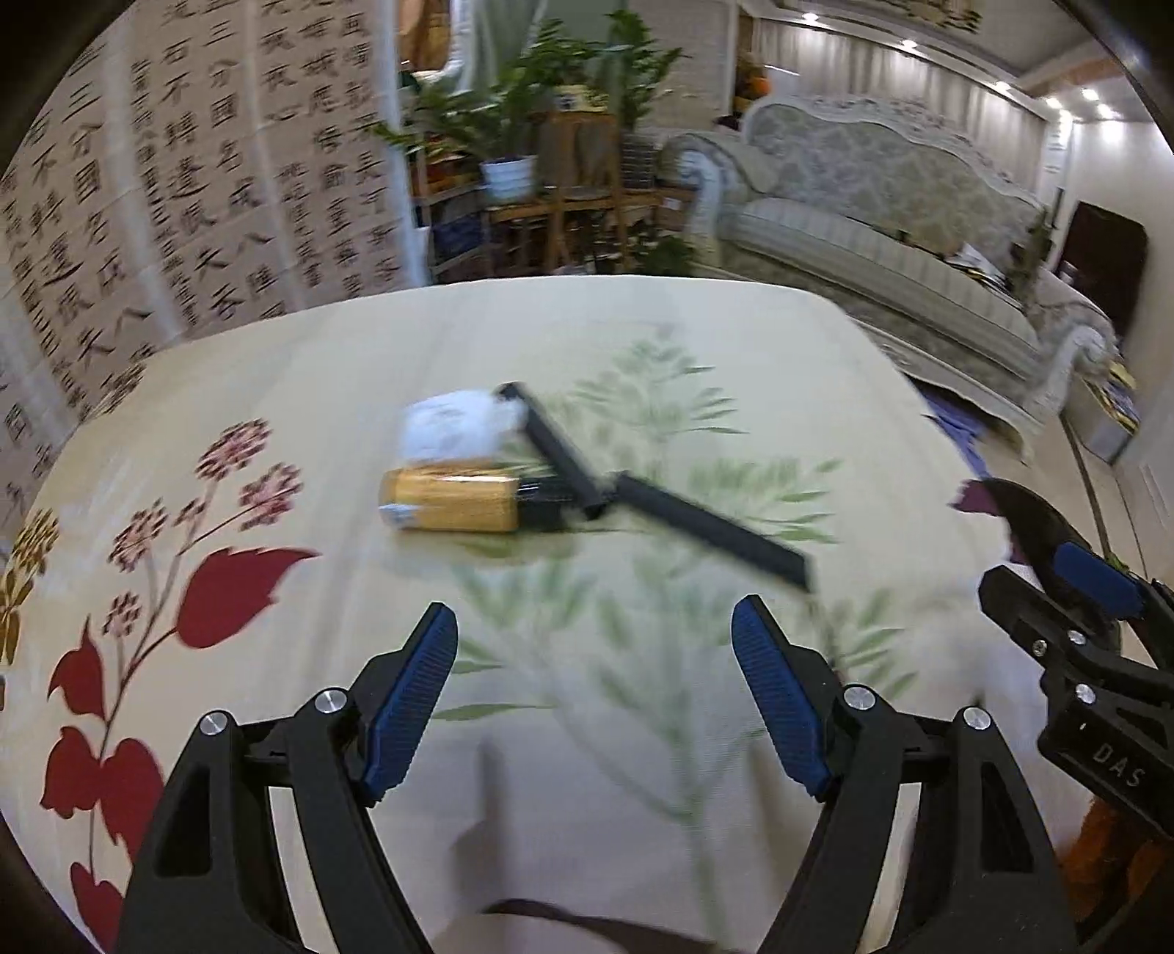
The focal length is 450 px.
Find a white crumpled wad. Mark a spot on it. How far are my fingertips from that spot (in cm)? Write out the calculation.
Where the fingertips would meet: pixel (592, 611), depth ≈ 13.1 cm
White crumpled wad: pixel (459, 426), depth ≈ 16.8 cm
Ahead = object depth − fingertip depth = 16.8 − 13.1 = 3.7 cm
Right of the fingertips ≈ -5.1 cm
Down from the fingertips ≈ -6.1 cm
Distance = √(ahead² + right² + down²) = √(3.7² + (-5.1)² + (-6.1)²) = 8.8 cm
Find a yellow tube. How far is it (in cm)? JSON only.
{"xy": [450, 501], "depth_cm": 15.8}
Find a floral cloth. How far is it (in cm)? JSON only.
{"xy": [309, 353], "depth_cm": 27.6}
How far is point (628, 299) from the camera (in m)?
0.317
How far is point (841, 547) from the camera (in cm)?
17.0
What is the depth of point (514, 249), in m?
1.404
